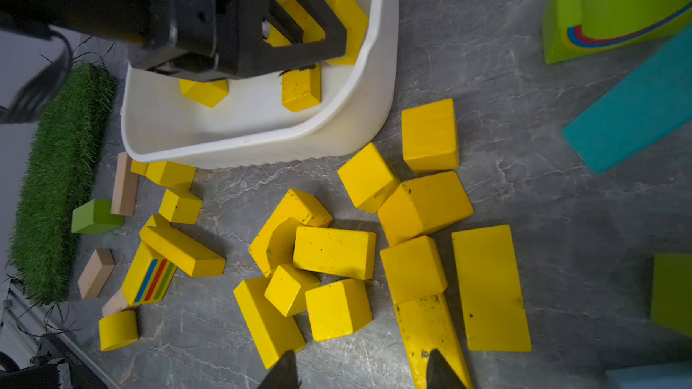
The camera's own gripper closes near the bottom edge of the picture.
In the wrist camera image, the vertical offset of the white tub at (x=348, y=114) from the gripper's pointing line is seven centimetres up.
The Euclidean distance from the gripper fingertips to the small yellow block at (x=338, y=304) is six centimetres.
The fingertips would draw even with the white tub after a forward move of nine centimetres.
